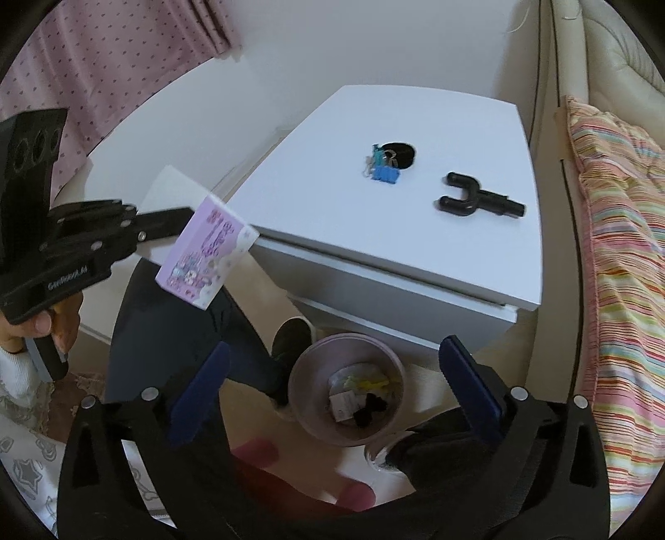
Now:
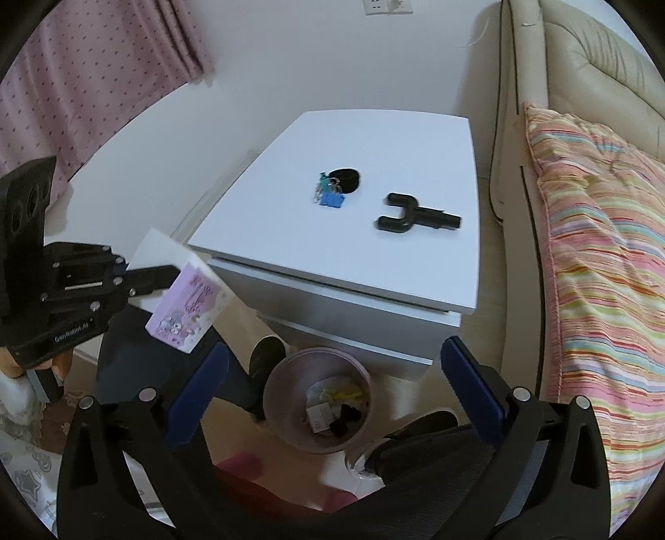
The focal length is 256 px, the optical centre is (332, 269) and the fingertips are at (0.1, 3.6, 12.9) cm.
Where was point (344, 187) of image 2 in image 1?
[399, 161]
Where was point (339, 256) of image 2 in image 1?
[397, 236]
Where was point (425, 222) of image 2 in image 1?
[488, 207]
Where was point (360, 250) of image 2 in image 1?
[420, 232]
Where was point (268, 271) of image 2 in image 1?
[311, 249]
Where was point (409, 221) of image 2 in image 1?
[473, 204]
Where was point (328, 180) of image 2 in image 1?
[382, 153]
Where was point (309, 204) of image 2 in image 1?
[359, 177]
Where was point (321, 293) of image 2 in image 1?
[364, 276]
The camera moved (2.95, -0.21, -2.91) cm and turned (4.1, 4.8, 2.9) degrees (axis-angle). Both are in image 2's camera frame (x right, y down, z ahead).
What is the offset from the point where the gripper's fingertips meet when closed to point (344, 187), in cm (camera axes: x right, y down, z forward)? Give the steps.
In image 1: (399, 161)
Lens distortion: too large to triangulate
Depth by eye: about 28.9 cm
Right of the camera: about 1.4 cm
Down from the camera: about -9.7 cm
Offset = (right, down, depth) - fingertips = (1.4, -9.7, 28.9) - (0.1, 3.6, 12.9) = (1.3, -13.3, 16.0) cm
Between the fingers? no
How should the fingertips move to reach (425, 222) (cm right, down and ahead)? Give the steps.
In image 1: (488, 207)
Lens distortion: too large to triangulate
Depth by eye: about 24.0 cm
Right of the camera: about 9.3 cm
Down from the camera: about -4.7 cm
Offset = (right, down, depth) - fingertips = (9.3, -4.7, 24.0) - (0.1, 3.6, 12.9) = (9.2, -8.3, 11.1) cm
Between the fingers? no
